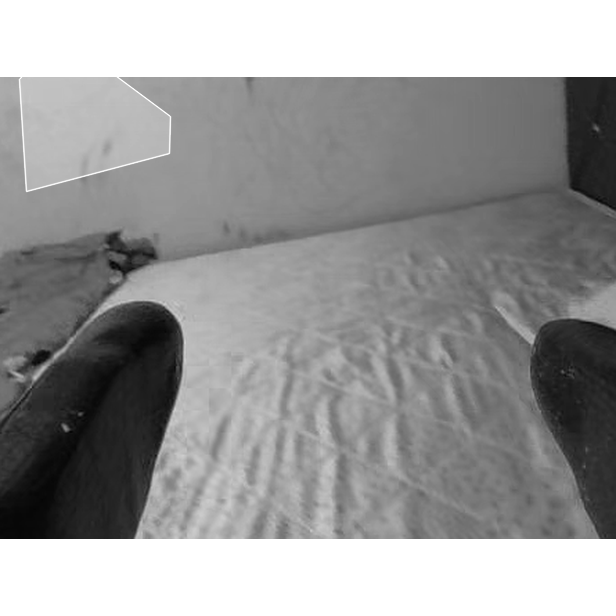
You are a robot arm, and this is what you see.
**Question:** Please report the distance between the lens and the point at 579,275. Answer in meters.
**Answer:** around 0.891 m

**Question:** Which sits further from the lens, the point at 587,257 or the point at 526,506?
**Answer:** the point at 587,257

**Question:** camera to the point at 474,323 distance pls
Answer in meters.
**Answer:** around 0.825 m

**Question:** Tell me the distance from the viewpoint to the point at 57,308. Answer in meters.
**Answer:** around 1.219 m

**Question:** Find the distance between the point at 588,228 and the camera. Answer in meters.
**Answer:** around 1.064 m

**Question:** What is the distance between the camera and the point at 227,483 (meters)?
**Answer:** around 0.607 m

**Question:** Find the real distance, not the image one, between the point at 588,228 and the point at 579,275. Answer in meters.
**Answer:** around 0.225 m

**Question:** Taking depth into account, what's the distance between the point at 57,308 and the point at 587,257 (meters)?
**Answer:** around 1.050 m

